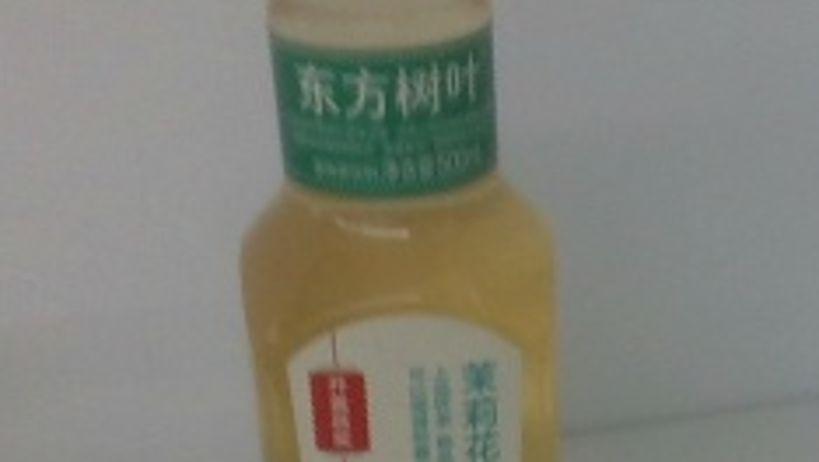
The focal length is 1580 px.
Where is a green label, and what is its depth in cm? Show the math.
Pixel: (383, 110)
Endpoints: (280, 120), (490, 110)
Size in the image = √((490 - 280)² + (120 - 110)²) = 210 px
Physical size ≈ 3.8 cm
Distance = focal length × physical size / size in the image = 1580 × 3.8 / 210 = 28.6 cm
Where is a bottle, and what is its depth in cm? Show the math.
Pixel: (397, 260)
Endpoints: (250, 329), (555, 323)
Size in the image = √((555 - 250)² + (329 - 323)²) = 305 px
Physical size ≈ 5.8 cm
Distance = focal length × physical size / size in the image = 1580 × 5.8 / 305 = 30.0 cm
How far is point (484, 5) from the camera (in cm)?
28.9
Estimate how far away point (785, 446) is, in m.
0.50
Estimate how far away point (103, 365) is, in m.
0.46
